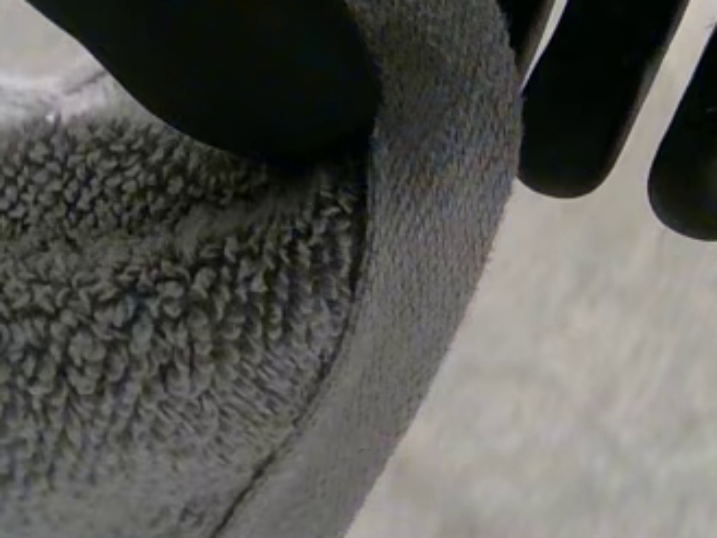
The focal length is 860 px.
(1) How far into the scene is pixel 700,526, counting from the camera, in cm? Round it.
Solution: 66cm
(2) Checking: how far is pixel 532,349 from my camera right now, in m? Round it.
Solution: 0.69m
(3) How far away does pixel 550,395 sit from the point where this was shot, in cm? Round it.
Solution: 69cm
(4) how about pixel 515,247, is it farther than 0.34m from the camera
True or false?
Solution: True
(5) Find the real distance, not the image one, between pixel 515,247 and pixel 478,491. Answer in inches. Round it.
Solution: 8in
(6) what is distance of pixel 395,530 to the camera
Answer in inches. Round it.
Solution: 29in
